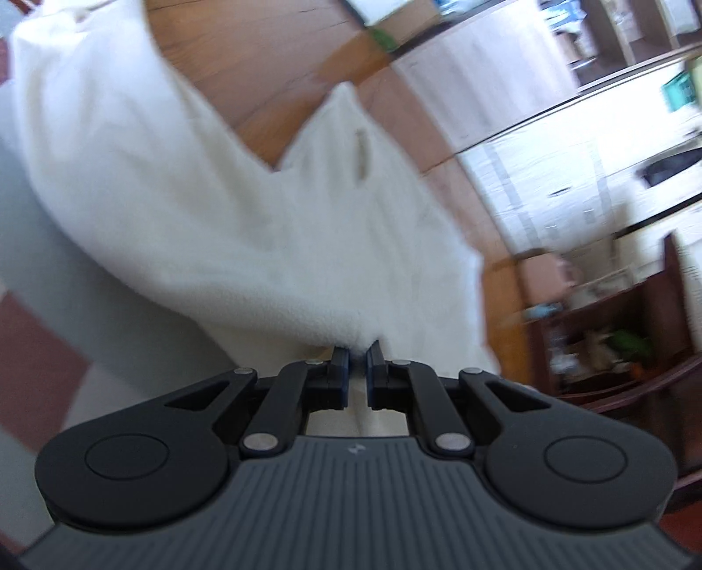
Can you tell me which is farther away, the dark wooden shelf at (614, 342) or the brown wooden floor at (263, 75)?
The dark wooden shelf.
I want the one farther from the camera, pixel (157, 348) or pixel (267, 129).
Pixel (267, 129).
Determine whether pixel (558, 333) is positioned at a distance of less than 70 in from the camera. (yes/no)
Yes.
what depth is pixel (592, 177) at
About 43 in.
